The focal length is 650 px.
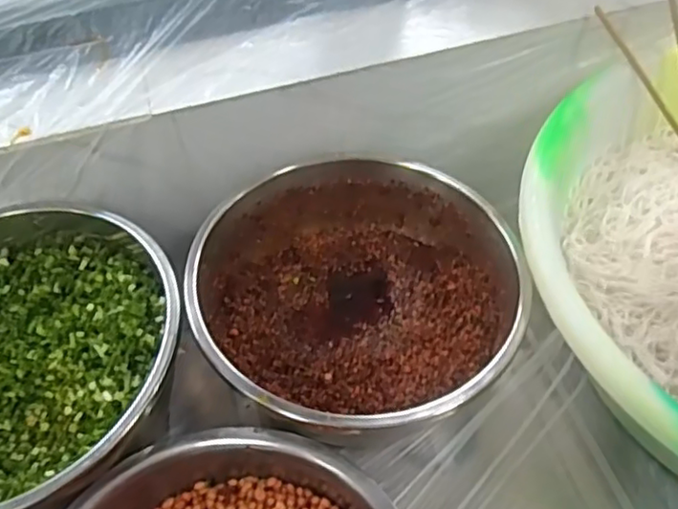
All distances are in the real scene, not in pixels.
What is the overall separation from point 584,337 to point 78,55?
2.131 feet

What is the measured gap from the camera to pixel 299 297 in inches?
31.50

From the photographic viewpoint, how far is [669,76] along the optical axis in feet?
2.636

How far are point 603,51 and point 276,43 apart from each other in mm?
409

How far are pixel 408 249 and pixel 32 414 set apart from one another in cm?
48.0

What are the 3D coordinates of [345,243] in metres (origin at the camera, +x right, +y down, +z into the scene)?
(0.009, -0.014, 0.843)

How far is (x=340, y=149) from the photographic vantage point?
2.626 feet

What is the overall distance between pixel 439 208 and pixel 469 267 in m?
0.081

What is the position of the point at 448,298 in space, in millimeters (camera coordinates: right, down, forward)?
(129, 52, 763)

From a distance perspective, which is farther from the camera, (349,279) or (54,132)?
(349,279)

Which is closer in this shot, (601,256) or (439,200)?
(601,256)

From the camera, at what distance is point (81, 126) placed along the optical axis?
2.334ft

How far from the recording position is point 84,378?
2.310 feet

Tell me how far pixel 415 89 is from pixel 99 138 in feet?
1.223

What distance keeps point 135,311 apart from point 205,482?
199 mm

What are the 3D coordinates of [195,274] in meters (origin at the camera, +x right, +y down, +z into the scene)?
(-0.151, 0.021, 0.686)

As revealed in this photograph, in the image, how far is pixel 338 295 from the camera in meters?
0.801

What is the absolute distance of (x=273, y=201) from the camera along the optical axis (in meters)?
0.805

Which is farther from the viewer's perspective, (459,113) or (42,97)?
(459,113)

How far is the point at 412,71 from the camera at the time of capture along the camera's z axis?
78.3cm

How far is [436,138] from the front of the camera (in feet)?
2.774
